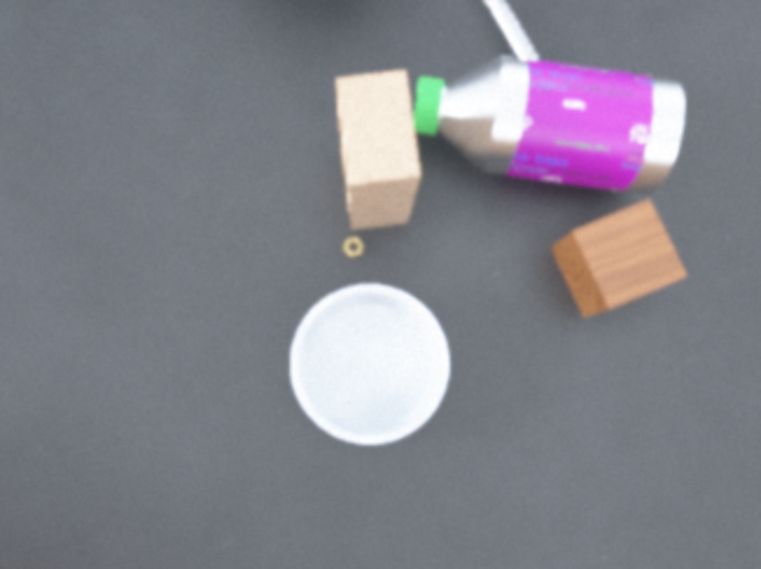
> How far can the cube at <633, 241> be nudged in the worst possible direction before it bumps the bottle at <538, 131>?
0.8 centimetres
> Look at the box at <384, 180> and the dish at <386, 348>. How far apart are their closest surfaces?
3.9 centimetres
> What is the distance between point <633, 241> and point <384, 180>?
14.5 centimetres
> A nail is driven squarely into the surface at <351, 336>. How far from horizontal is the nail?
90 deg
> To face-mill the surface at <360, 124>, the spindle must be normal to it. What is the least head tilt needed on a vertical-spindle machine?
0 deg
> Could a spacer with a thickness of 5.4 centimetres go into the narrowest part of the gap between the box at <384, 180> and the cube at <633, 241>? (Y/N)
Y
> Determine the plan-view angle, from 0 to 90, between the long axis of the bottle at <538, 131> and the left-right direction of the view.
8 deg
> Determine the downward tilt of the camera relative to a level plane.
82 deg
